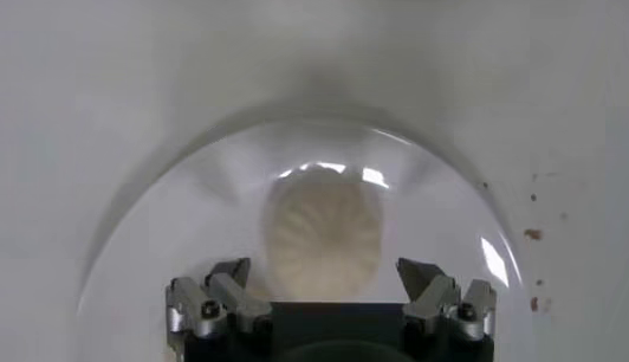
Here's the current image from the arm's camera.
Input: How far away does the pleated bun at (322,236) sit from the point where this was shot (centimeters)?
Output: 27.9 centimeters
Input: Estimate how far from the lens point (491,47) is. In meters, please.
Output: 0.306 meters
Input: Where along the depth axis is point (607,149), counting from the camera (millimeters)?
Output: 323 millimeters
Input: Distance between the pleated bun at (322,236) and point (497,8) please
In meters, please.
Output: 0.227 meters
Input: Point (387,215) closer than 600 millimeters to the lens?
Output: yes
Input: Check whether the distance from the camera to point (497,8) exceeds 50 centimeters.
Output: no
